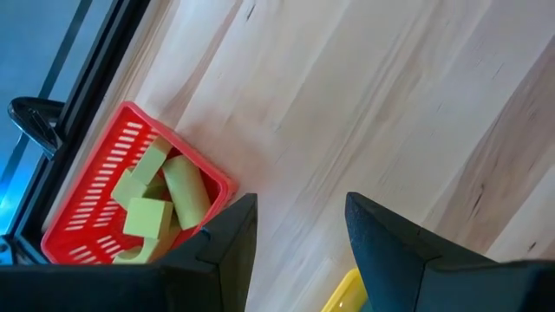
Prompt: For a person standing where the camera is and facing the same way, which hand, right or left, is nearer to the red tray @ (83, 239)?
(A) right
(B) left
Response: (B)

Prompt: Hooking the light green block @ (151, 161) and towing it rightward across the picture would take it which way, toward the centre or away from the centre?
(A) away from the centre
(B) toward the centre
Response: (B)

